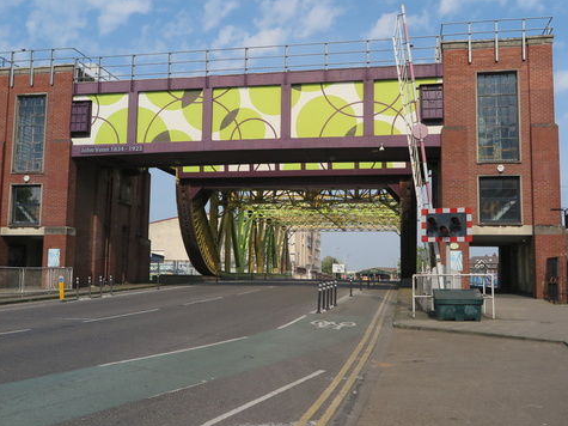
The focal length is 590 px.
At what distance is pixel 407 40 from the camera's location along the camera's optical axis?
21.6 metres

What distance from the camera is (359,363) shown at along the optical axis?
10254 millimetres

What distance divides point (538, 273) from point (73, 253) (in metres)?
22.4

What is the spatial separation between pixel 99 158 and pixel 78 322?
18121 mm

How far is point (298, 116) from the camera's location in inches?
1125

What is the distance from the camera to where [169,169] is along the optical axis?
40.3 m

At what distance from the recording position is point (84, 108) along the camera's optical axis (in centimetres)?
3036

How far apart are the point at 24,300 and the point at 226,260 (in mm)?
35963

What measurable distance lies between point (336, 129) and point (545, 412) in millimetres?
22148

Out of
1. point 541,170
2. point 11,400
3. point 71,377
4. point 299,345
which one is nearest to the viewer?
point 11,400

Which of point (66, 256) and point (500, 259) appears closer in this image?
point (66, 256)

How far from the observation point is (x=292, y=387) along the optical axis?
26.5 ft

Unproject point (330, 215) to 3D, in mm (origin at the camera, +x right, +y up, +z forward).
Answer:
(5857, -374, 73769)

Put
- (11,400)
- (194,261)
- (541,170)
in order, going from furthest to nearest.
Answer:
(194,261) → (541,170) → (11,400)

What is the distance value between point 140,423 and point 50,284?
22.2 meters

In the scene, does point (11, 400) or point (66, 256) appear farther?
point (66, 256)

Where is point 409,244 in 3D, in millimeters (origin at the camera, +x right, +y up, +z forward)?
(8297, -2094, 38807)

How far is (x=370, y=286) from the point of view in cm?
4308

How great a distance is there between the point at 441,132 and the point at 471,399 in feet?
68.5

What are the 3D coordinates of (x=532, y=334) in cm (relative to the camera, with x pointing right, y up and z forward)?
(570, -278, 1346)

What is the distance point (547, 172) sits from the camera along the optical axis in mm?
25958

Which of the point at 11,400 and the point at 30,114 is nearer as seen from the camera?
the point at 11,400

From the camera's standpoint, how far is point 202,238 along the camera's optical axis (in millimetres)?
44575
